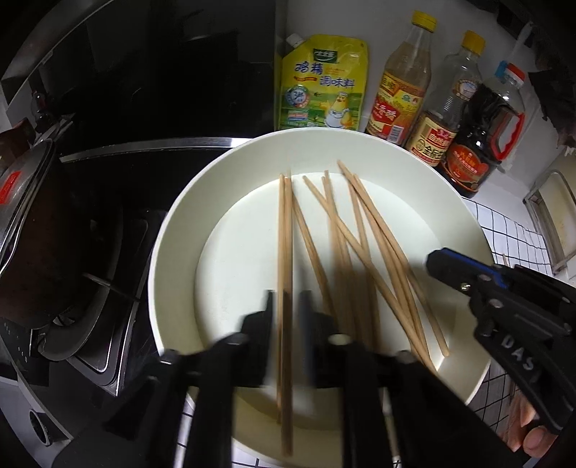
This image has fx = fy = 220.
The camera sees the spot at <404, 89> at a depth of 19.8 cm.
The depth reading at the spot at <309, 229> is 21.0 cm.
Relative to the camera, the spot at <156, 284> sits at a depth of 12.2 cm.
